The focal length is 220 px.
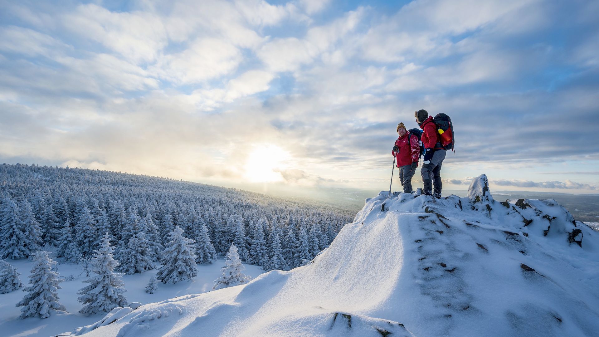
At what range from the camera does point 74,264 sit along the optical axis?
35.3m

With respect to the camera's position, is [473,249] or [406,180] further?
[406,180]

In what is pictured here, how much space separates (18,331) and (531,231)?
3096cm

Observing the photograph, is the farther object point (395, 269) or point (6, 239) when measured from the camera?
point (6, 239)

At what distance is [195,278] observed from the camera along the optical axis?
29.0 meters

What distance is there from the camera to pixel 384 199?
7.80m

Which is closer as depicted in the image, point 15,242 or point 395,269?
point 395,269

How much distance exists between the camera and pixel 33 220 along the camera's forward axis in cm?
3628

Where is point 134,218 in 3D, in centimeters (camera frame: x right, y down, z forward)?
(-2813, 856, 3709)

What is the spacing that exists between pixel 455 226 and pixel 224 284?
58.0 feet

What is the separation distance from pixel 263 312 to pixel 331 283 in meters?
1.54

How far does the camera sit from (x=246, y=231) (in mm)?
49125

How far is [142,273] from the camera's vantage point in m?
31.8

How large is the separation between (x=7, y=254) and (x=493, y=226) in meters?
60.1

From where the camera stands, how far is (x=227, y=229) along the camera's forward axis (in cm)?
4553

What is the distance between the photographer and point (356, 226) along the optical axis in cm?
601

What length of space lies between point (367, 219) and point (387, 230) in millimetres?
1367

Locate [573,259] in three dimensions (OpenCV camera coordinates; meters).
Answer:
(5.19, 1.73, 4.11)

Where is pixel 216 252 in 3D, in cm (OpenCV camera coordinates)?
(-1725, 1757, 4519)

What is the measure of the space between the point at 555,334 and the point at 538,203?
5.27 m

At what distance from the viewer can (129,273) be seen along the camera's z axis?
100ft

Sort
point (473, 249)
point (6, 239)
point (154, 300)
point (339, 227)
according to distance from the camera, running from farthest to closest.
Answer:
point (339, 227), point (6, 239), point (154, 300), point (473, 249)

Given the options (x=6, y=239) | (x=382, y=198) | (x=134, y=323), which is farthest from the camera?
(x=6, y=239)
